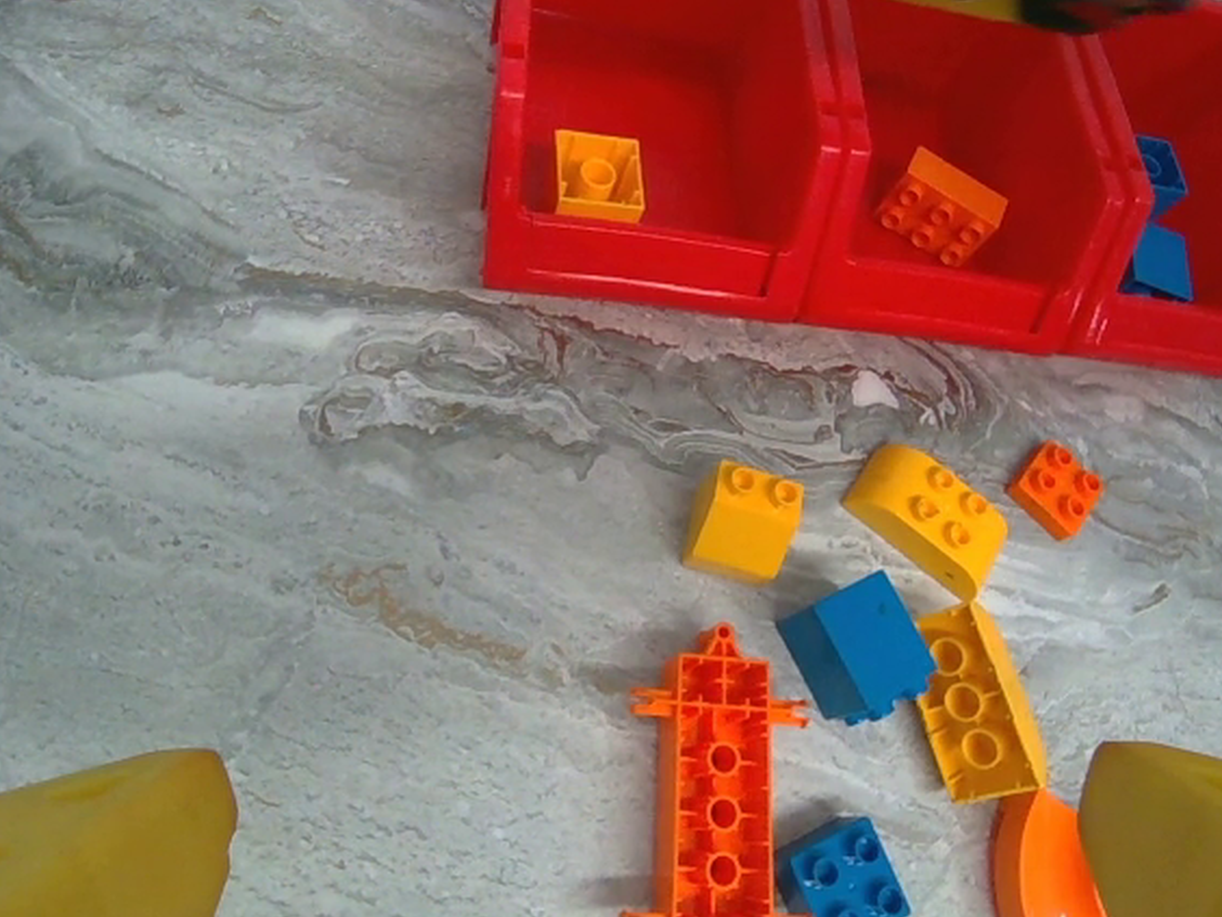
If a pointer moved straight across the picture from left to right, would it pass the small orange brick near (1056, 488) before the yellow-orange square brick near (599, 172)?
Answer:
no
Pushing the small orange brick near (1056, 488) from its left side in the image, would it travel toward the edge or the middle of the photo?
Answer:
the edge
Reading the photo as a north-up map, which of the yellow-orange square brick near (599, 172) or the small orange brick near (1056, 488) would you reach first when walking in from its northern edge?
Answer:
the yellow-orange square brick
